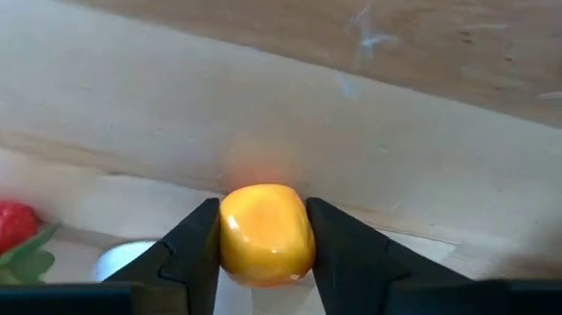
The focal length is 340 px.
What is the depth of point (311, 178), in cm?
11.2
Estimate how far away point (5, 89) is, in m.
0.099
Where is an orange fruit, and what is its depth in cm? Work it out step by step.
Location: (266, 238)
Edges: (267, 184), (267, 286)
Apparent size = 286 - 184 = 102 px
True size ≈ 2.8 cm
Distance from the camera = focal length * true size / apparent size = 340 * 2.8 / 102 = 9.3 cm
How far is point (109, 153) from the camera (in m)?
0.112
